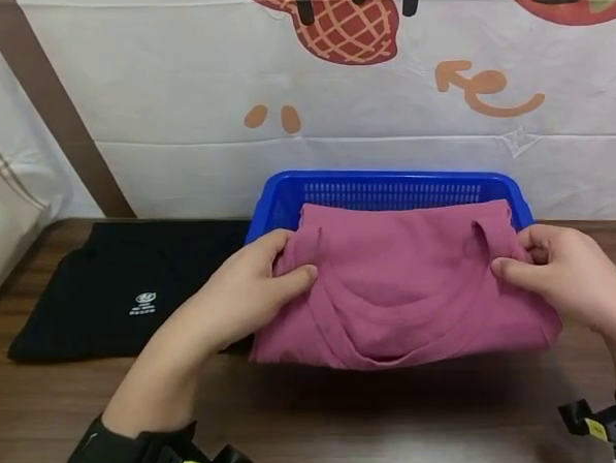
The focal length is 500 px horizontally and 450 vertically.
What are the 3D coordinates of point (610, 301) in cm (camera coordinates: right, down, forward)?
(23.8, 6.4, 36.7)

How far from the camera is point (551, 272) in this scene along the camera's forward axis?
1.310ft

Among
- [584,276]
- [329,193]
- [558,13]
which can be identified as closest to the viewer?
[584,276]

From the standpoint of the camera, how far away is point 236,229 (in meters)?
0.783

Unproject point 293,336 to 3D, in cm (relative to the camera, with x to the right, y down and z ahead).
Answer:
(-1.1, 10.2, 46.7)

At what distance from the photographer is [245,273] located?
43.5 cm

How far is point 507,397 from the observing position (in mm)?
559

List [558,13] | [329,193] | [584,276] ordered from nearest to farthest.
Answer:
1. [584,276]
2. [558,13]
3. [329,193]

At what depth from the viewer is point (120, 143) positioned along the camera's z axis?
0.676 m

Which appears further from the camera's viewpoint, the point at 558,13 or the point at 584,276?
the point at 558,13

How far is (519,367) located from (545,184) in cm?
29.2

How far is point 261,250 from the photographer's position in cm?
45.5

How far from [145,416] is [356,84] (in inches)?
16.68

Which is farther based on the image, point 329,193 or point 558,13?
point 329,193

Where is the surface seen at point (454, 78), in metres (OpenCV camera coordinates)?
(0.177, -0.209, 0.574)

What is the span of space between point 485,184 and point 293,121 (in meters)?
0.287

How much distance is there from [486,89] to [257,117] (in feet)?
0.951

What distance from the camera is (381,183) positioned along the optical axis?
28.00 inches

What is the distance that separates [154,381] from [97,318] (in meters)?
0.312

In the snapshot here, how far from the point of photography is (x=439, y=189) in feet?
2.310

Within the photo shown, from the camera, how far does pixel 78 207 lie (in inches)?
32.48

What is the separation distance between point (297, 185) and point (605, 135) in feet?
1.432
